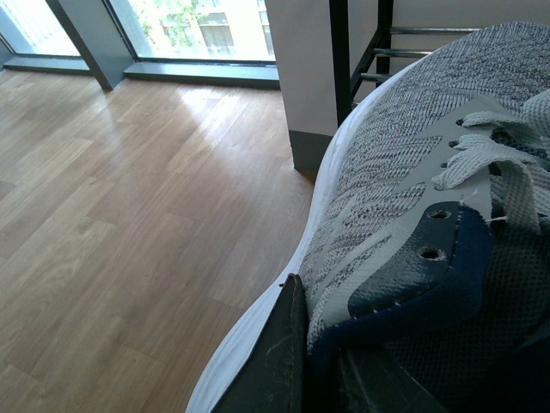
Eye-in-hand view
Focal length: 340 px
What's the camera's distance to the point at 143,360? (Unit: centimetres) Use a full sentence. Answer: In this image, the depth of the point at 143,360 is roughly 67.1 centimetres.
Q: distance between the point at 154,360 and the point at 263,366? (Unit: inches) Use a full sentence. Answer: The point at 154,360 and the point at 263,366 are 27.5 inches apart.
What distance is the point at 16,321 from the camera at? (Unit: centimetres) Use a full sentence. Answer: The point at 16,321 lies at roughly 79.7 centimetres from the camera.
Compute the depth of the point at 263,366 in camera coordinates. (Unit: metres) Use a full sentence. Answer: Looking through the camera, the point at 263,366 is about 0.063 metres away.
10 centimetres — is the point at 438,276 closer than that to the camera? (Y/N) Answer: Y
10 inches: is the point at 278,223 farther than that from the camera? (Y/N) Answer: Y
